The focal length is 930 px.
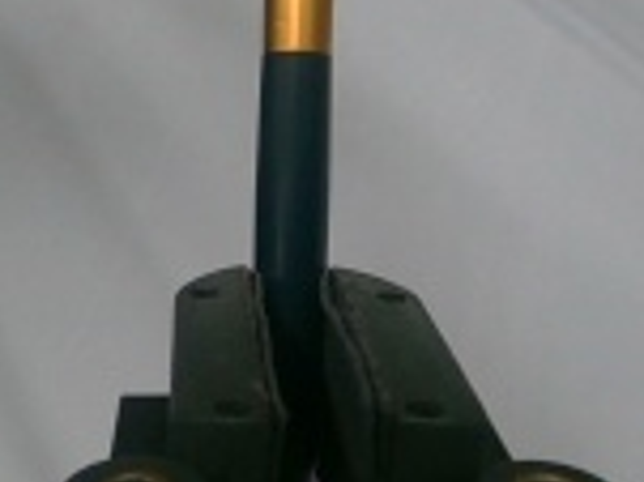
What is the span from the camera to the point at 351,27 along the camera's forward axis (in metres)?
0.27

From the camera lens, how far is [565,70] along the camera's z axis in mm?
251

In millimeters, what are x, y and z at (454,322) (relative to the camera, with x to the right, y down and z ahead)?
(28, 18, 206)

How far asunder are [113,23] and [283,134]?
0.638 feet

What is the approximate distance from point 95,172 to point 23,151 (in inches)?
0.90

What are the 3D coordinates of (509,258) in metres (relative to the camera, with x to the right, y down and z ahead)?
(0.042, 0.004, 0.216)

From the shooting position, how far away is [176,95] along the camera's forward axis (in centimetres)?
25.2

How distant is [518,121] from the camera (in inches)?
9.48

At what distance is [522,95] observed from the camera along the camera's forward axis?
246 millimetres

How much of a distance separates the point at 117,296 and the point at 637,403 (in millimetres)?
115

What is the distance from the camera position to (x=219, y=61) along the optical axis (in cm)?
25.9

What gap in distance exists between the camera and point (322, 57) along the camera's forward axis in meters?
0.09

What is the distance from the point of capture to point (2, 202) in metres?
0.23

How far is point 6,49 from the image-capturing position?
266mm

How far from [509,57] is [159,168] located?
9.6cm

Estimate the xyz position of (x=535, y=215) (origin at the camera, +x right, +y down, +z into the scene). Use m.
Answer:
(0.048, -0.005, 0.223)
